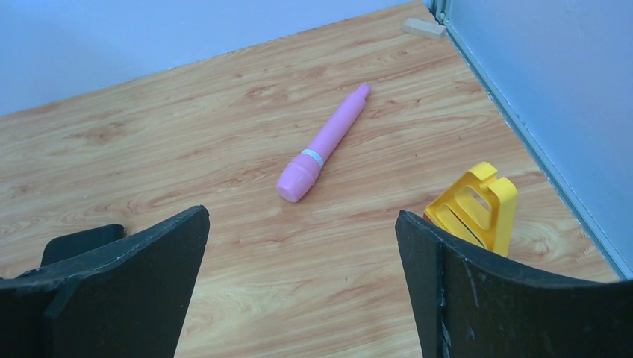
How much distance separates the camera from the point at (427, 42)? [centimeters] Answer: 58 cm
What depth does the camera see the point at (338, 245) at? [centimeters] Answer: 41 cm
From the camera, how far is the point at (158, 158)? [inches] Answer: 22 in
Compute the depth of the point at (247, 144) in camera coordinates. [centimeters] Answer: 53 cm
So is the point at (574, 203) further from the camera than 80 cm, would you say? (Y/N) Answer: N
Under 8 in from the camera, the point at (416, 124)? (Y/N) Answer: N
